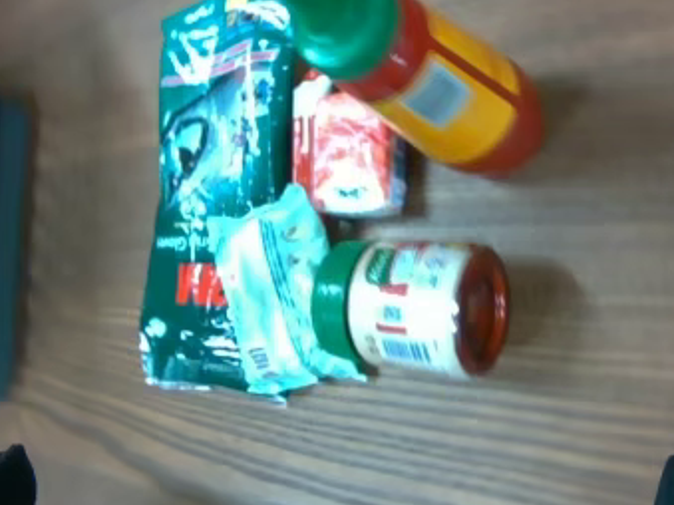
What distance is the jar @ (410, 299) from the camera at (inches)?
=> 11.7in
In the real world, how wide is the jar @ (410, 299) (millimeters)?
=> 59mm
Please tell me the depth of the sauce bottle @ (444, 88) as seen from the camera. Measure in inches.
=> 10.3in
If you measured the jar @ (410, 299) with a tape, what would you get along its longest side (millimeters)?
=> 98mm
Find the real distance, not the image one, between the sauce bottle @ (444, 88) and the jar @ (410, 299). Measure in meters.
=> 0.096m
